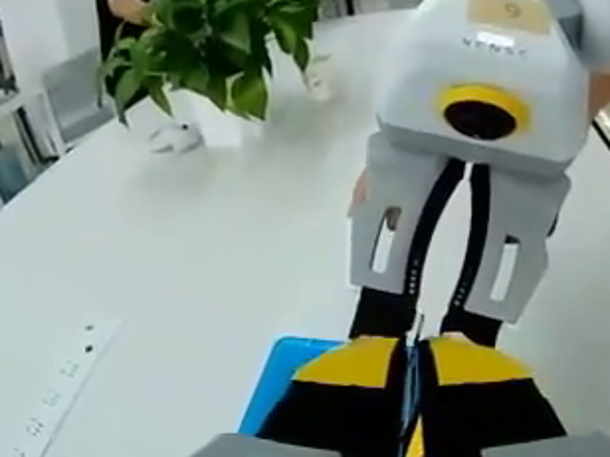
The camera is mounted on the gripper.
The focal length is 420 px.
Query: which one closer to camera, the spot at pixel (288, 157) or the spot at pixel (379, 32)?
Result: spot at pixel (288, 157)
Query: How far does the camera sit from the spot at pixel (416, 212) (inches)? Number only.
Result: 6.3
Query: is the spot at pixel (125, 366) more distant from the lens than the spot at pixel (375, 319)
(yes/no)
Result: yes
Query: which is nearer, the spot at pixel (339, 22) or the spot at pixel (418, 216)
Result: spot at pixel (418, 216)
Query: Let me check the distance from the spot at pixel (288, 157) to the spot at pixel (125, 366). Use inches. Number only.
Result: 15.9
